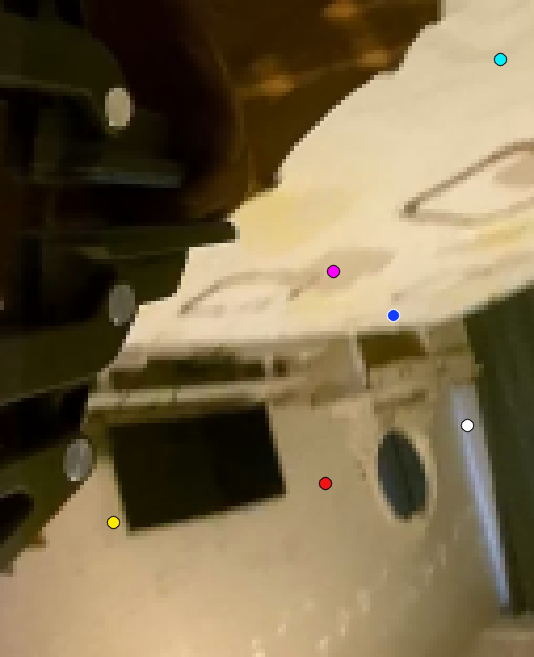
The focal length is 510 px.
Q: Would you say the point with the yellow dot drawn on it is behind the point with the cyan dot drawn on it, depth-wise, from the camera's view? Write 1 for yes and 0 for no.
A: 1
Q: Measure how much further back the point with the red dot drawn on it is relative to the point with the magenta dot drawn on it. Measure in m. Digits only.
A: 1.95
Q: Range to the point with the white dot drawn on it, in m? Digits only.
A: 3.36
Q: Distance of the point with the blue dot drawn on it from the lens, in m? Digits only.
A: 1.50
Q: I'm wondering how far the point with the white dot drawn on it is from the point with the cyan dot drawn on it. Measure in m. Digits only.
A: 3.38
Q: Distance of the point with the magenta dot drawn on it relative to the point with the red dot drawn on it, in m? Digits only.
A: 2.20
